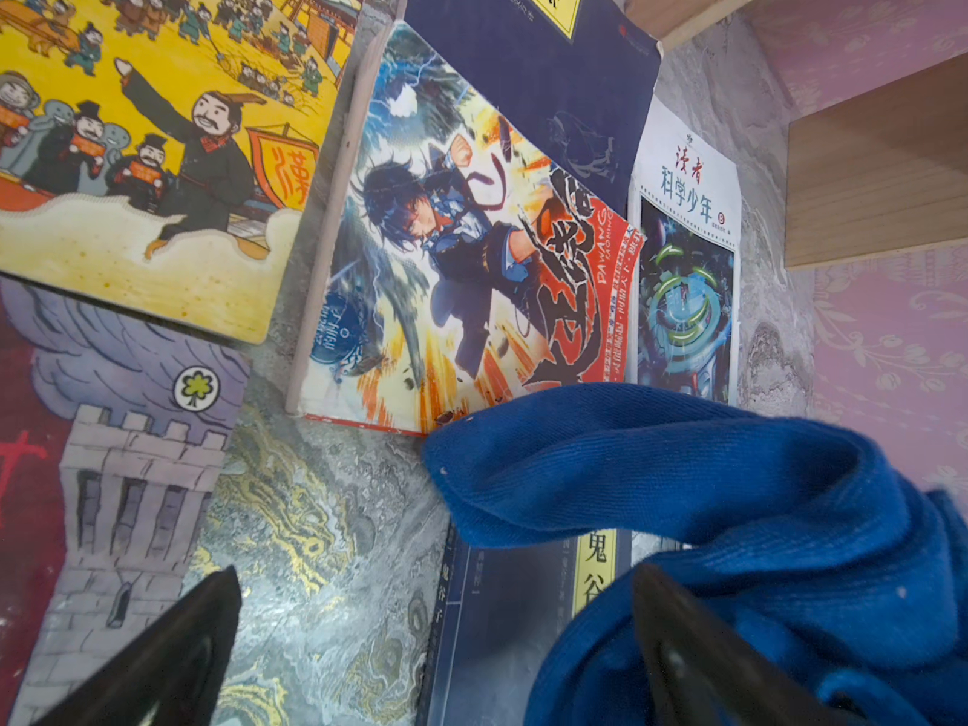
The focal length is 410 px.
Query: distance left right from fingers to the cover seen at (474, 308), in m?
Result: Right: 0.018 meters
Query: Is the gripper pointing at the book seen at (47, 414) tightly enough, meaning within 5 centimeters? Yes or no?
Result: No
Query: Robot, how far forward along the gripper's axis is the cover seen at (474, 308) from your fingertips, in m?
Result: 0.120 meters
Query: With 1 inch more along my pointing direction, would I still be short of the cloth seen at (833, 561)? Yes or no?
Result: No
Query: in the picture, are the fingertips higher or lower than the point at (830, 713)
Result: Higher
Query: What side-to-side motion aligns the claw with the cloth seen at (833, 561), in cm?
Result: Right: 10.7 centimeters
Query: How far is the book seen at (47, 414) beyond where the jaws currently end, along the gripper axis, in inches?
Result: 1.2 inches
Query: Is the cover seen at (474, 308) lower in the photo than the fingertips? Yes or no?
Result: No
